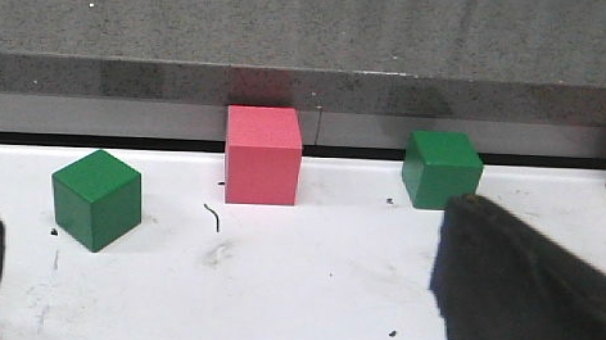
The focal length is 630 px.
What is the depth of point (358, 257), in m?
0.484
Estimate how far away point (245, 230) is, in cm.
50.0
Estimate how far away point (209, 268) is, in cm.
46.3
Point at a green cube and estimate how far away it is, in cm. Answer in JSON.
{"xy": [96, 191], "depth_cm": 45.4}
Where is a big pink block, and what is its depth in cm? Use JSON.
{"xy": [262, 134], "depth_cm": 51.2}
